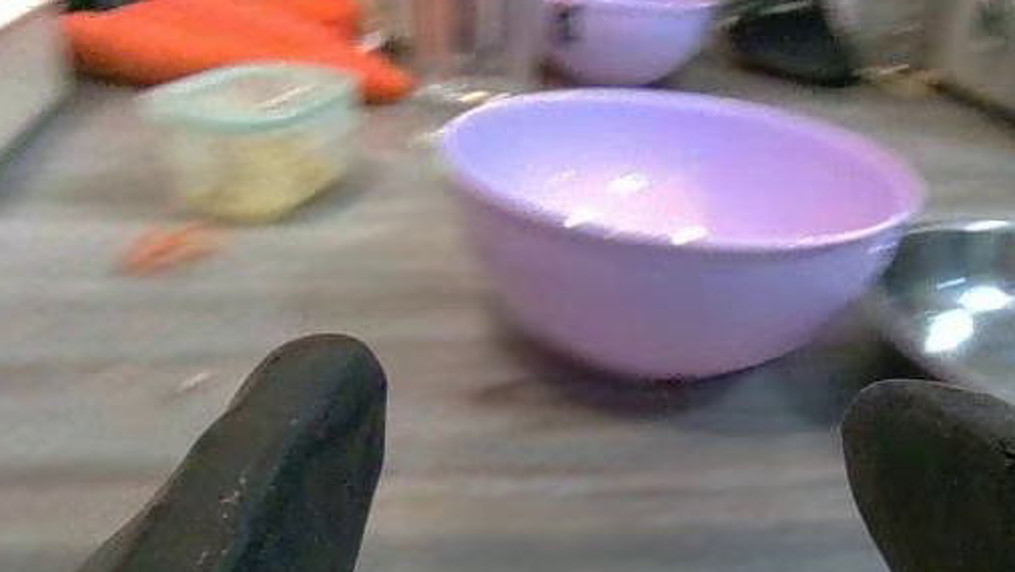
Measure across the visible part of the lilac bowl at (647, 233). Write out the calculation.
True span: about 11.4 cm
Edge pixels: (470, 233), (899, 233)
Span in the image = 899 - 470 = 429 px
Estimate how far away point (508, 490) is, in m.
0.206
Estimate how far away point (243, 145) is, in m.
0.314
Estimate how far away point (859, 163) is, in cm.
26.4
